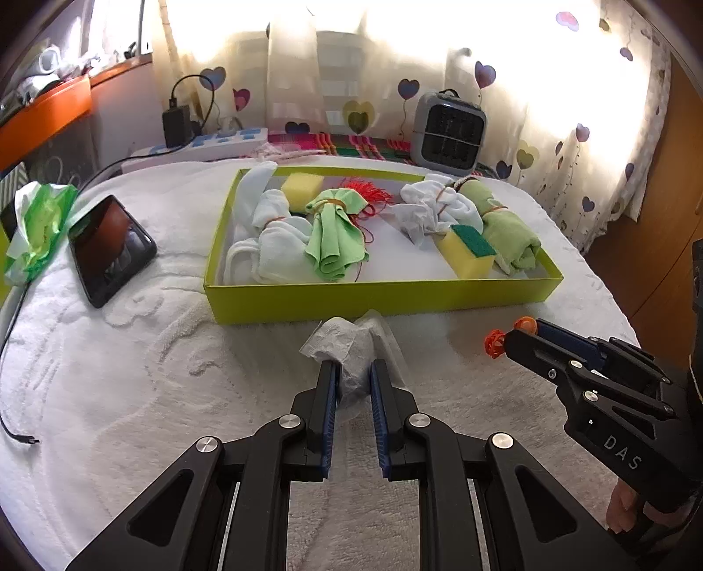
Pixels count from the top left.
(1) Which object lies further away from the lens, the knotted white rag at x=435, y=211 or the green cloth at x=336, y=237?
Solution: the knotted white rag
(2) Is the white bedspread at x=132, y=374 nearer the camera than the grey heater at x=448, y=132, or is it the reverse?
Solution: the white bedspread
(3) What depth would a depth sensor at the camera report for the rolled green towel at x=510, y=233 (cm)?
Solution: approximately 20.1cm
